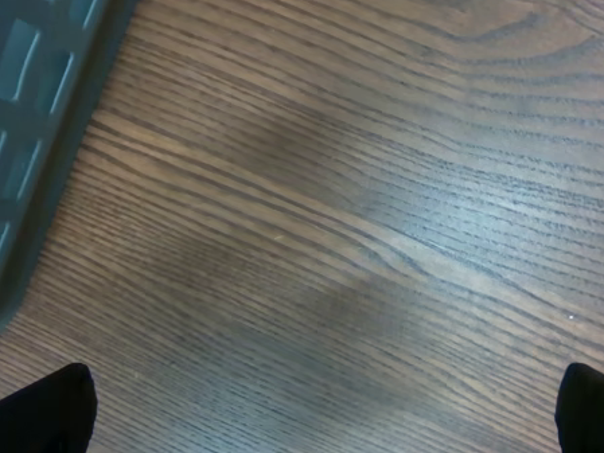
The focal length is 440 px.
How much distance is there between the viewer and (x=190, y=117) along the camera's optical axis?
0.220m

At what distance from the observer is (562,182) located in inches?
7.98

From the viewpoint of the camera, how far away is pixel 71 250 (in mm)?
227

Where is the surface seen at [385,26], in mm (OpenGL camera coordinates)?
(40, 96, -210)

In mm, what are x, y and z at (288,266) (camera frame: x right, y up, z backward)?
(-6, -20, -216)

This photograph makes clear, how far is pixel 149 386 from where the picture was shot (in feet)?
0.736

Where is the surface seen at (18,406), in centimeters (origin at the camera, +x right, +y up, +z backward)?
(-4.9, -3.1, -7.6)

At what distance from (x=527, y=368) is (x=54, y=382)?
0.202 metres

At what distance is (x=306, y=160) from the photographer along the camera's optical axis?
0.704 feet

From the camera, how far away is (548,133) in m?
0.203

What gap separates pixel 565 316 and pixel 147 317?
20.6 centimetres

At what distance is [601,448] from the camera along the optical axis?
0.229 ft

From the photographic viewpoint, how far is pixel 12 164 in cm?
16.6

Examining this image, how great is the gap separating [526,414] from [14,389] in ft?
0.860

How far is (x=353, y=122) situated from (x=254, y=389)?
141 millimetres

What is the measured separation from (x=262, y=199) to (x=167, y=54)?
0.086 m

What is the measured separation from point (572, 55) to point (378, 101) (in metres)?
0.094

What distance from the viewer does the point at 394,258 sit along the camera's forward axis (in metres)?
0.211

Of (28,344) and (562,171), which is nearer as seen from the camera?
(562,171)

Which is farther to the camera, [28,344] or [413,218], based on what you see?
[28,344]
